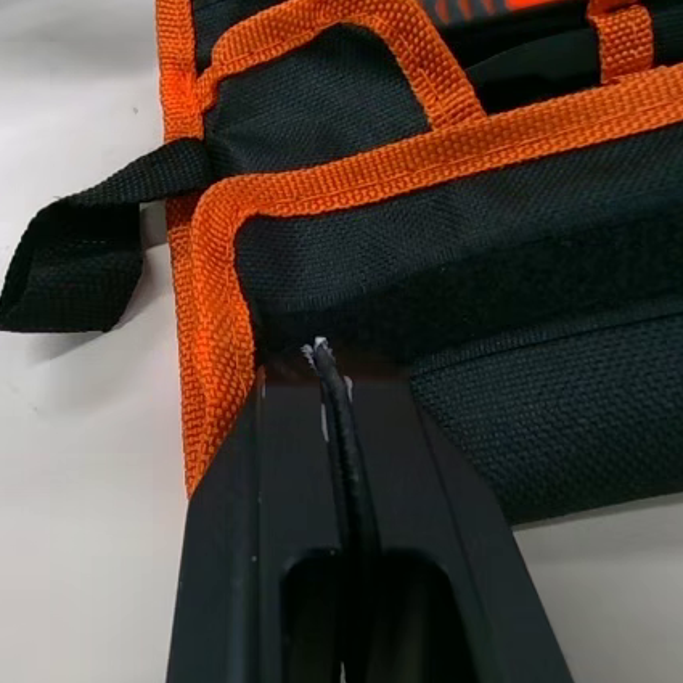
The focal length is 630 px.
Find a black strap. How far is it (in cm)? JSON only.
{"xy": [74, 269], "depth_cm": 11.7}
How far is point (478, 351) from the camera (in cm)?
9.6
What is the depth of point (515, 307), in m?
0.097
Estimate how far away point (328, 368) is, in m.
0.086
